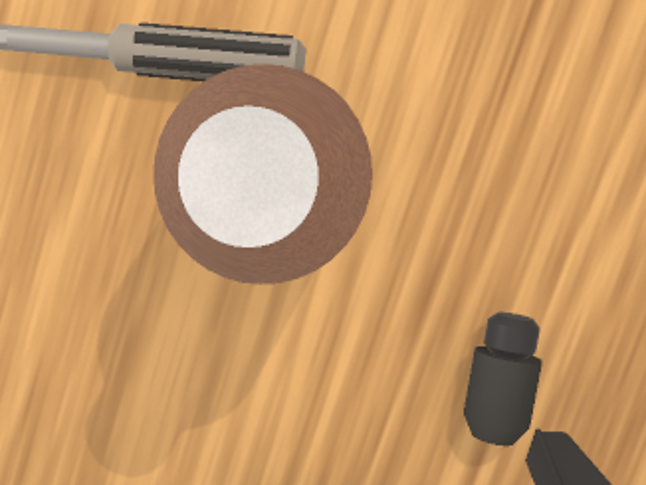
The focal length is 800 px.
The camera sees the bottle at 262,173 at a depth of 17.1 cm.
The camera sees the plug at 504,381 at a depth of 28.4 cm.
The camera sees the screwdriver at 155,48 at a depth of 27.8 cm.
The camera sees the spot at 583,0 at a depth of 29.5 cm.
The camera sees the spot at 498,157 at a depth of 30.0 cm.
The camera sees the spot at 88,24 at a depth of 29.5 cm.
